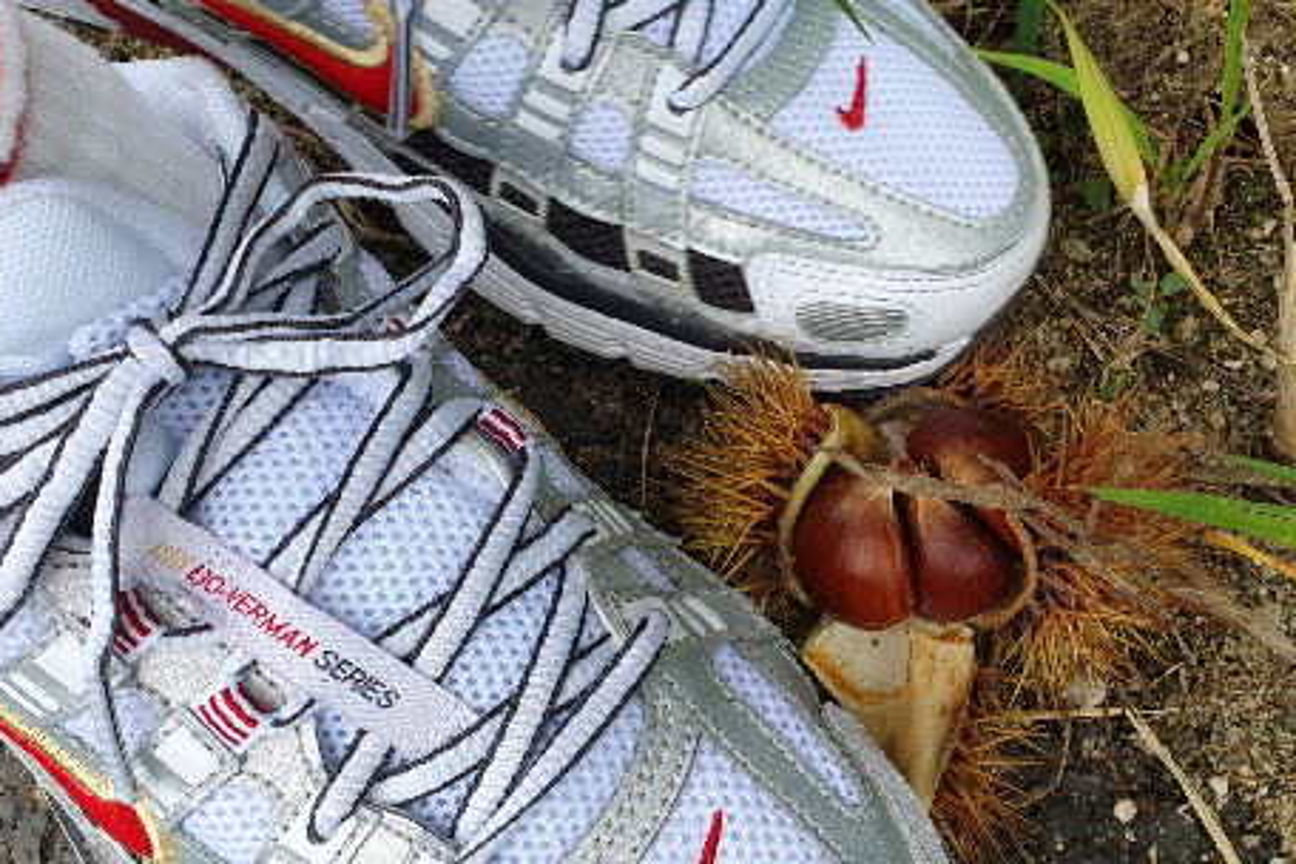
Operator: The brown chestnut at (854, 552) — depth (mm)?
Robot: 403 mm
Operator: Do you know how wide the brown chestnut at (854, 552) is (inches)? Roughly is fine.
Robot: 1 in
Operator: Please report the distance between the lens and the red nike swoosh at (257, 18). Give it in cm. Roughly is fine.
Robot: 42 cm
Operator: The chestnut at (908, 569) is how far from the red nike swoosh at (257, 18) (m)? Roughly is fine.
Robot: 0.19 m
